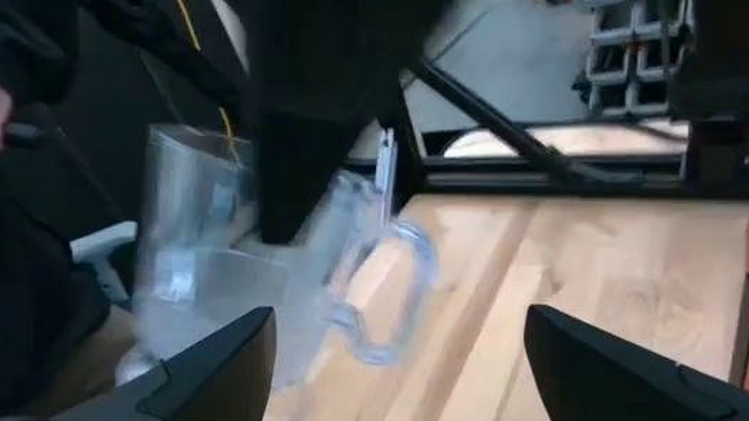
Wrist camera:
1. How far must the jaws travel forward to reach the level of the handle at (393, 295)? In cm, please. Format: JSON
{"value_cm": 36.9}
